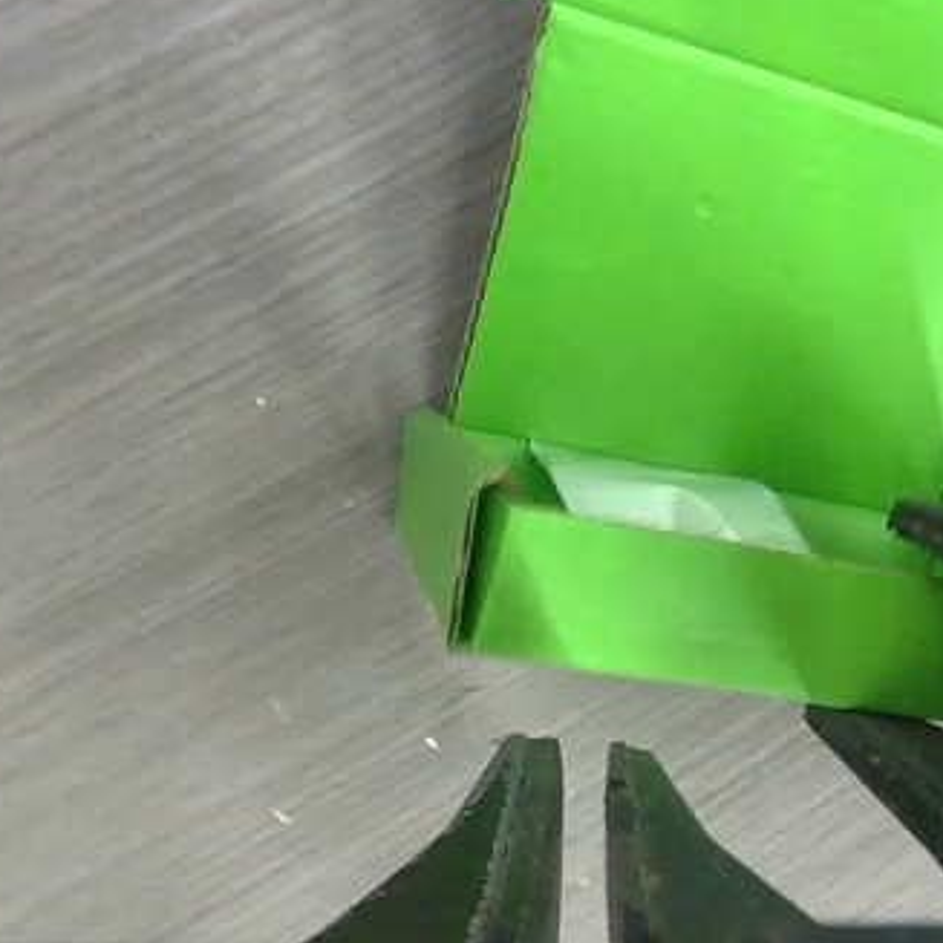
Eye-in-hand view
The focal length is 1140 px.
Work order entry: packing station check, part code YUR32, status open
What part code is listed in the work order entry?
The part code listed is YUR32.

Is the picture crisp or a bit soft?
A bit soft and blurry

Looking at the gripper, is the paper box near 777,278 off to its left or its right?
right

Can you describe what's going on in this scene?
An open bright green cardboard box sits on a grey, wood-grained surface, with some whitish, translucent material inside it. Dark gripper jaws reach in from the bottom, and another dark gripper-like tool is at the box's right side. A few tiny white specks are scattered on the surface.

